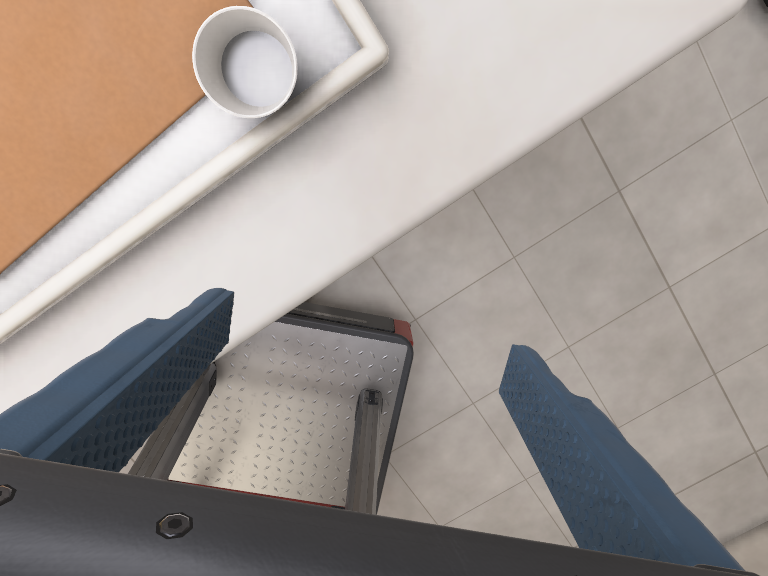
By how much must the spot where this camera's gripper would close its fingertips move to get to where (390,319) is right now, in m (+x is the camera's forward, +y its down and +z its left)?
(0.949, 0.053, -0.022)

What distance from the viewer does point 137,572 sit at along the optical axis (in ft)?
0.186

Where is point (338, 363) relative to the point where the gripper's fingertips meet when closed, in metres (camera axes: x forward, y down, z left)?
(0.865, 0.148, 0.098)

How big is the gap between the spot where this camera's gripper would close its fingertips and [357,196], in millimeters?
270

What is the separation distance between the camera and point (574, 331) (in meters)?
1.266

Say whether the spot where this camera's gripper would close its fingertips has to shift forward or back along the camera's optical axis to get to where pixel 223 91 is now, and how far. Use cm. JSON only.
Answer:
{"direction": "forward", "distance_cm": 17.2}

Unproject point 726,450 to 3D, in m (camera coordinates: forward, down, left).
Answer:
(1.371, 0.473, -0.996)

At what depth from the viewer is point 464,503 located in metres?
1.405

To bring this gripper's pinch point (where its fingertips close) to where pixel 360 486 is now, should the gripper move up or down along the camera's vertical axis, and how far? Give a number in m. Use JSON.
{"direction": "down", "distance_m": 0.336}

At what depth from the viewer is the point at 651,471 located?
0.125 m

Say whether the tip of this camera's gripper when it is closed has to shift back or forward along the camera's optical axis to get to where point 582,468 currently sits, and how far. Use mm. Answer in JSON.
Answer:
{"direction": "back", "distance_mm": 75}

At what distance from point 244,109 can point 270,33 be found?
6.7 centimetres

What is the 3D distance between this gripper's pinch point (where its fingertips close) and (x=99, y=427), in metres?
0.118

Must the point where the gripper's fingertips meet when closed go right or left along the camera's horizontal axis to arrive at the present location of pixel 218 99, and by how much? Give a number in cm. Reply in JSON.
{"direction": "left", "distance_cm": 11.7}

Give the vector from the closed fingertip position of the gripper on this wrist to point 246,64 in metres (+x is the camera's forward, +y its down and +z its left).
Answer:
(0.188, -0.211, 0.109)

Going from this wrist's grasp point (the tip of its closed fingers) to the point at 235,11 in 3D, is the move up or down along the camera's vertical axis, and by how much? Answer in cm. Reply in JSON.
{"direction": "up", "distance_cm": 21.5}

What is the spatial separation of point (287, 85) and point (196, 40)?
0.305 ft

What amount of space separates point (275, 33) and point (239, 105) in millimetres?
62

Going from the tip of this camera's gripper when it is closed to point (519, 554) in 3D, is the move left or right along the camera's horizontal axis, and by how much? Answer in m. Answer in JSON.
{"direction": "right", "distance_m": 0.027}

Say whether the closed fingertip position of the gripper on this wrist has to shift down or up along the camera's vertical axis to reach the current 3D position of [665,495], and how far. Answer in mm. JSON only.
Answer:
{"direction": "down", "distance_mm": 27}
